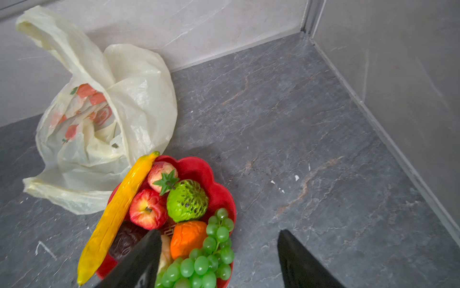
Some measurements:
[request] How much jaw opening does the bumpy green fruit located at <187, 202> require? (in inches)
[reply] 2.8
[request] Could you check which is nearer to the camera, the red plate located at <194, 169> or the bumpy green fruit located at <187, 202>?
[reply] bumpy green fruit
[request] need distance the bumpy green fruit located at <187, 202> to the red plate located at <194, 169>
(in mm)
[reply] 73
